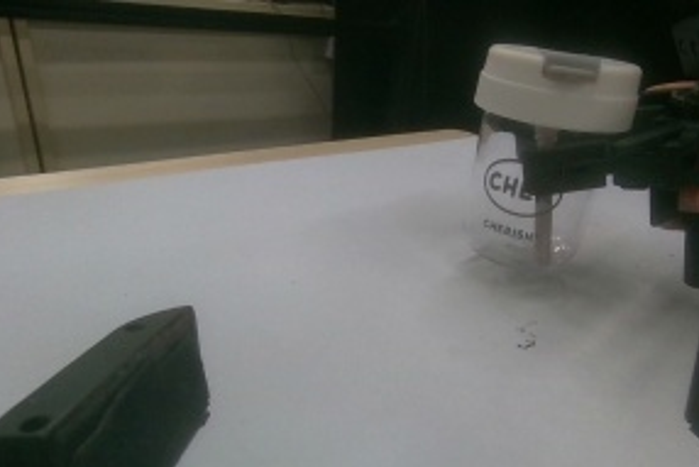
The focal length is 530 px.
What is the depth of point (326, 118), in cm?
188.4
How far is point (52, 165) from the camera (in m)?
1.349
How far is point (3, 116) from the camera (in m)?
1.221
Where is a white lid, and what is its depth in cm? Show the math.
Location: (558, 84)
Opposite edges: (483, 79), (635, 101)
Size in the image = sqrt((635 - 483)^2 + (101 - 79)^2) = 154 px
Physical size ≈ 7.6 cm
Depth = focal length * physical size / size in the image = 530 * 7.6 / 154 = 26.2 cm
